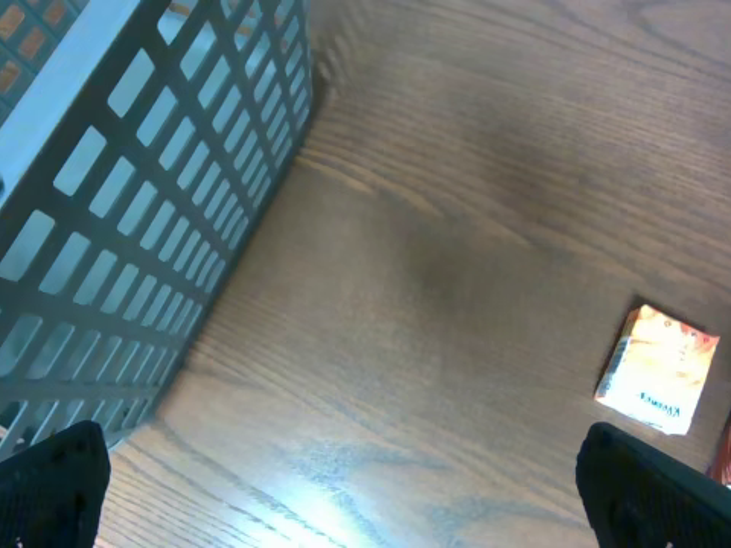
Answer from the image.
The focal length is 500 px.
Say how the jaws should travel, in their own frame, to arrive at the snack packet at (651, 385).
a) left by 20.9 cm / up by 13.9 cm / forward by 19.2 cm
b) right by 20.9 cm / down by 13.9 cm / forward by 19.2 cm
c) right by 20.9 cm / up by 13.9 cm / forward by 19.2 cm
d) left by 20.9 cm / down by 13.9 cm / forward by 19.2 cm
b)
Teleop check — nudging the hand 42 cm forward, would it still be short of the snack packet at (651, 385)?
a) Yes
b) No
b)
